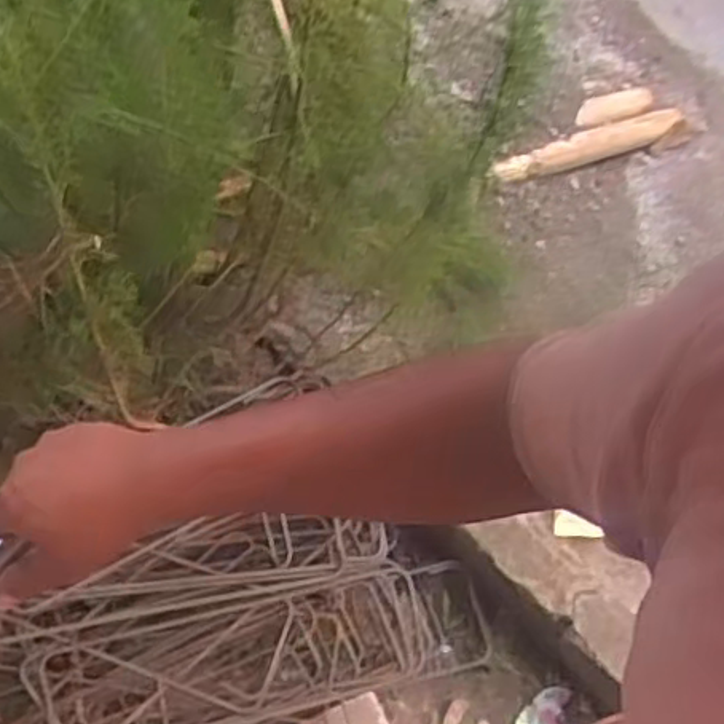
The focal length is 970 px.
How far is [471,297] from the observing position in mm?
1505

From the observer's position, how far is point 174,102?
1144mm

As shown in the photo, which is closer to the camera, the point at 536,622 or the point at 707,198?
the point at 536,622

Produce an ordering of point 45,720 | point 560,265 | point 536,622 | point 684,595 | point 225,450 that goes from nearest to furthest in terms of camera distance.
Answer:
1. point 684,595
2. point 225,450
3. point 45,720
4. point 536,622
5. point 560,265

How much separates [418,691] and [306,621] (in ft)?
0.649

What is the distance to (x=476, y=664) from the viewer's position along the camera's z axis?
1.396m

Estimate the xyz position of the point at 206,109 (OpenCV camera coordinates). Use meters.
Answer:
(-0.196, -0.318, 1.234)

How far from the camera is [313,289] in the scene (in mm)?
1463

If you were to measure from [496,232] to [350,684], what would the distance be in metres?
0.733

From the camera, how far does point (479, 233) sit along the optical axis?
1570mm

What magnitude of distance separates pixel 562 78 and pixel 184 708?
1.284 meters

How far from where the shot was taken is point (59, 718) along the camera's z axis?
50.97 inches

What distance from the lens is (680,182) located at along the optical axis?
1714 millimetres

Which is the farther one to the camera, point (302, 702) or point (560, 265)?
point (560, 265)

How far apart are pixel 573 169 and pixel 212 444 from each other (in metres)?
1.287

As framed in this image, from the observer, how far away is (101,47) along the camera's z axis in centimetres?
98.4

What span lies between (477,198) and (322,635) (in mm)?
736

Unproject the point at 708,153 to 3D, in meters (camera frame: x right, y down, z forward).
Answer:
(0.611, -0.366, 1.738)

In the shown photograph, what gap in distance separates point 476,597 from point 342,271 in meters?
0.522

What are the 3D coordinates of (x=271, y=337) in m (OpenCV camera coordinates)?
(-0.135, -0.037, 1.458)

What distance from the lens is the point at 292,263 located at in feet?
4.628

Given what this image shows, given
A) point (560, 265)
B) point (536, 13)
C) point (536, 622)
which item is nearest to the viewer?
point (536, 622)

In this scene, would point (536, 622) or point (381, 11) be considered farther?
point (381, 11)
